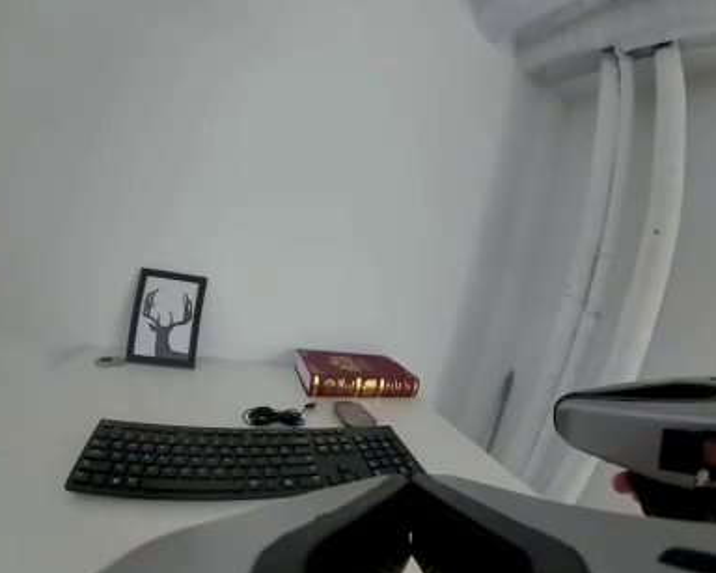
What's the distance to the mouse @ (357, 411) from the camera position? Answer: 49.6 centimeters
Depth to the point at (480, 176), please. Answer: 84.5 centimeters
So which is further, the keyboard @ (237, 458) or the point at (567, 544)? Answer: The keyboard @ (237, 458)
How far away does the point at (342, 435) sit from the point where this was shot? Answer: 39.2 centimeters
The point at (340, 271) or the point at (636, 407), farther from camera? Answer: The point at (340, 271)
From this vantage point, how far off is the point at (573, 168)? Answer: 87.8 centimeters
